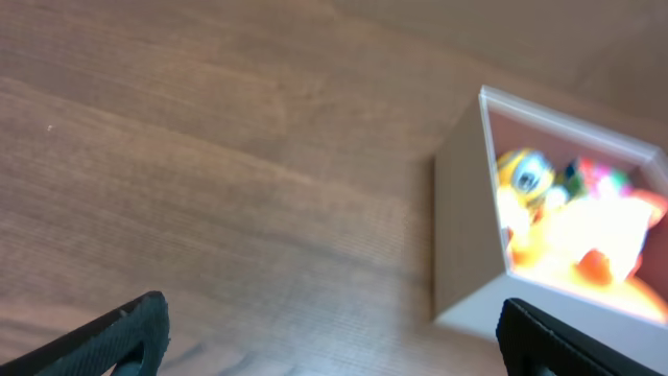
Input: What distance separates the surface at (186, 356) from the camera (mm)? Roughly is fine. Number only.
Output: 204
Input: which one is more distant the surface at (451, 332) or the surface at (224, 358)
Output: surface at (451, 332)
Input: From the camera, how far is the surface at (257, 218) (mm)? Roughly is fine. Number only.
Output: 275
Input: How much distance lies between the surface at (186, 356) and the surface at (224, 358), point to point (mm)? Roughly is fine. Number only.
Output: 23
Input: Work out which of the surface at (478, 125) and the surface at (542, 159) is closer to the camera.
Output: surface at (478, 125)
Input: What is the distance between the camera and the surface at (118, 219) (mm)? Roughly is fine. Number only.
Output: 245
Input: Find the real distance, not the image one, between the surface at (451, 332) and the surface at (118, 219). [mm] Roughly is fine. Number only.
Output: 262
